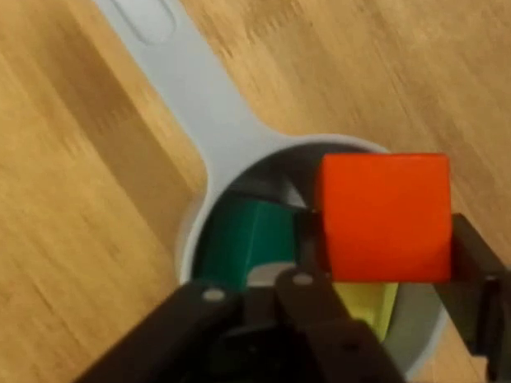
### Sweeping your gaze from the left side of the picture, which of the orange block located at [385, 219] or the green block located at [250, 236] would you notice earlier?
The green block

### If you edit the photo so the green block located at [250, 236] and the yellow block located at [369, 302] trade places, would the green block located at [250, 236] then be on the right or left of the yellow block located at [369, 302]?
Right

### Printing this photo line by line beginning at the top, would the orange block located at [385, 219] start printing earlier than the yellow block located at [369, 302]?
Yes

